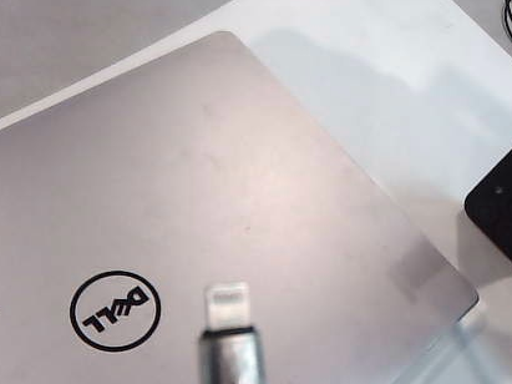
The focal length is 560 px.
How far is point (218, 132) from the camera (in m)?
0.322
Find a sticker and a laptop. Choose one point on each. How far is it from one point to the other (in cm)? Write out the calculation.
Sticker: at (113, 312), depth ≈ 26.5 cm
Laptop: at (61, 243), depth ≈ 27.3 cm
Gap in the image plane ≈ 4.2 cm
Depth gap = 27.3 - 26.5 = 0.8 cm
Distance = sqrt(gap in the image plane^2 + depth gap^2) = sqrt(4.2^2 + 0.8^2) = 4.3 cm
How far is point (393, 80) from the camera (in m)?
0.402
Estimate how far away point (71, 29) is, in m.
1.200
